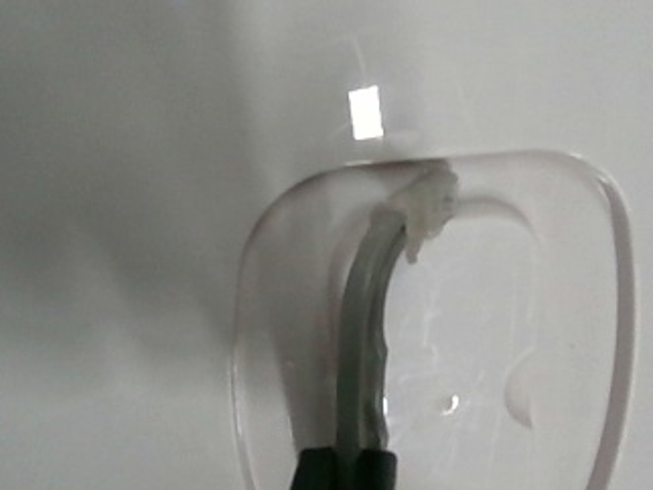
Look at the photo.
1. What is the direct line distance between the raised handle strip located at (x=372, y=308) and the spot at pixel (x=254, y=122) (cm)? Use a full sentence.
The raised handle strip located at (x=372, y=308) and the spot at pixel (x=254, y=122) sit about 4.8 centimeters from each other.
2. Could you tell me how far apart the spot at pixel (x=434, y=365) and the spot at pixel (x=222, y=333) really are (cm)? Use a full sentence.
Going straight from the spot at pixel (x=434, y=365) to the spot at pixel (x=222, y=333) covers 5.7 centimeters.
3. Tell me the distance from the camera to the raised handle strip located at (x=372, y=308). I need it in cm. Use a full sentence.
Seen from the camera, the raised handle strip located at (x=372, y=308) lies at a depth of 17.1 centimeters.
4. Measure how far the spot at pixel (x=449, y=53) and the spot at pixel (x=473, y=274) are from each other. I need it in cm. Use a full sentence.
The actual distance between the spot at pixel (x=449, y=53) and the spot at pixel (x=473, y=274) is close to 5.7 centimeters.
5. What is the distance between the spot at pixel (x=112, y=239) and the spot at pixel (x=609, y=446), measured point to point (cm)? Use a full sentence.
A straight line from the spot at pixel (x=112, y=239) to the spot at pixel (x=609, y=446) would be 16.1 centimeters long.
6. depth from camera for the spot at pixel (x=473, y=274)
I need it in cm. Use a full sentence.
Seen from the camera, the spot at pixel (x=473, y=274) lies at a depth of 20.2 centimeters.
